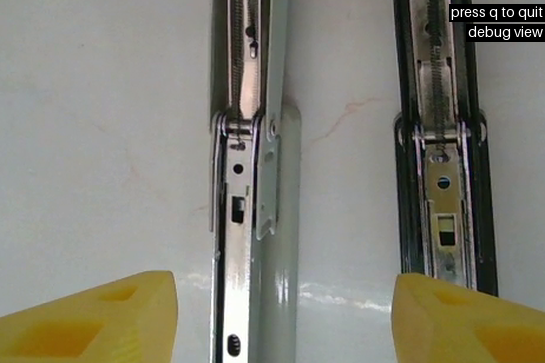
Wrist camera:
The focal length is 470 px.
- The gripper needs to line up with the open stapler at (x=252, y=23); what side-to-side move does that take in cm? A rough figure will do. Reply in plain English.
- 1 cm left.
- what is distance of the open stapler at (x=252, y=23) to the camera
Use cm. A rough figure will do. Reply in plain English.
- I'd say 16 cm.
